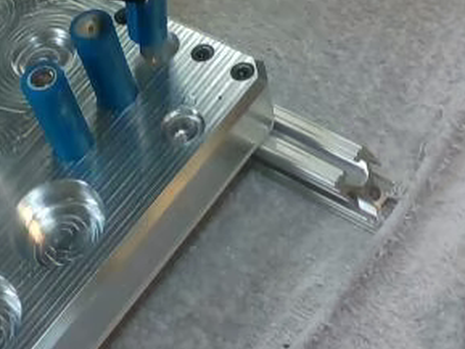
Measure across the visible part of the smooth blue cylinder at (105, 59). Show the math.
Physical span ~ 1.7 cm
Opposite edges: (85, 67), (123, 53)
Span in pixels = sqrt((123 - 85)**2 + (67 - 53)**2) = 40 px
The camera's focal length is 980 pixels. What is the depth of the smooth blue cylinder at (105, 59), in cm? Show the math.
Distance from the camera = focal length * physical span / span in pixels = 980 * 1.7 / 40 = 41.6 cm
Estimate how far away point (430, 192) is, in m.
0.437
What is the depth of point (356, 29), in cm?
50.0
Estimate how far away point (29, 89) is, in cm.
38.3
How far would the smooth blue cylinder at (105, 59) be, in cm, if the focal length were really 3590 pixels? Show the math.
Distance from the camera = focal length * physical span / span in pixels = 3590 * 1.7 / 40 = 152.6 cm
